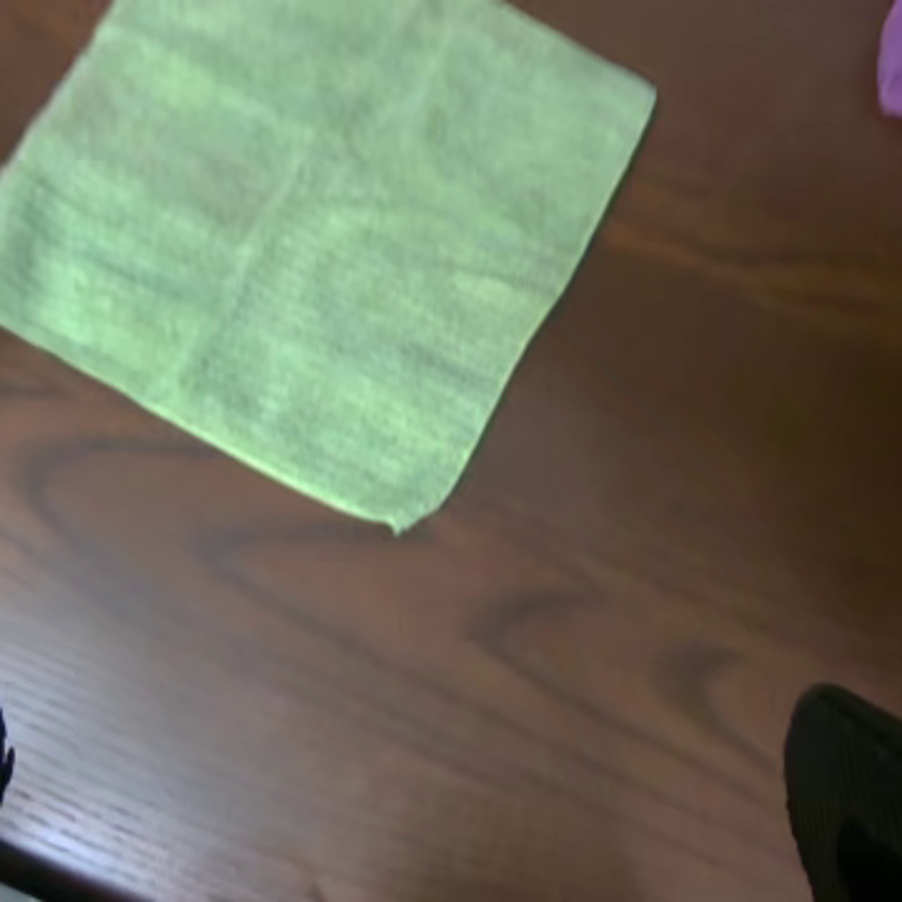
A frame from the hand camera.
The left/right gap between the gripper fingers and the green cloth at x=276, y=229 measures 6 centimeters to the left.
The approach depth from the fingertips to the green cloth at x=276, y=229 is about 36 centimeters.
